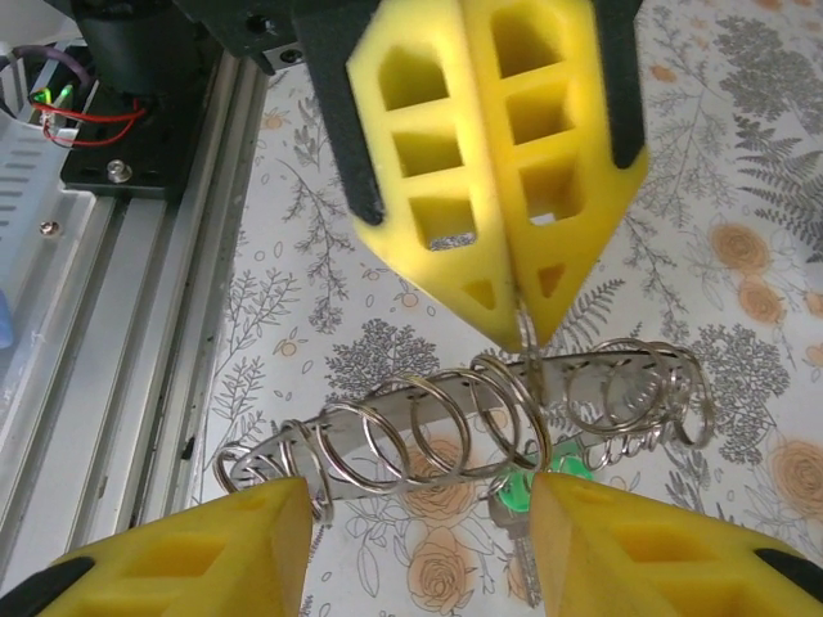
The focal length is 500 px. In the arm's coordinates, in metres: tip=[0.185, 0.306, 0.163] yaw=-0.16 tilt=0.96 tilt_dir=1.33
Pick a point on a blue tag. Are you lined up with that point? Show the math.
Blue tag: at (7, 337)
Where the gripper would land if lowered straight down: (379, 555)
Offset right in the image ≈ -0.185 m
Offset up in the image ≈ 0.095 m
Image right, in the arm's axes = (cos(yaw), sin(yaw)) = (cos(-0.16), sin(-0.16)) = (0.987, -0.159)
Image up, in the arm's axes = (-sin(yaw), cos(yaw)) = (0.159, 0.987)
Move = offset right × image right + offset up × image up = -0.185 × (0.987, -0.159) + 0.095 × (0.159, 0.987) = (-0.167, 0.123) m
Target = tip + move = (0.185, 0.306) + (-0.167, 0.123) = (0.018, 0.429) m
Length of the move = √((-0.167)² + 0.123²) = 0.207 m
Lined up (within 0.02 m)? 0.207 ≥ 0.02, so no
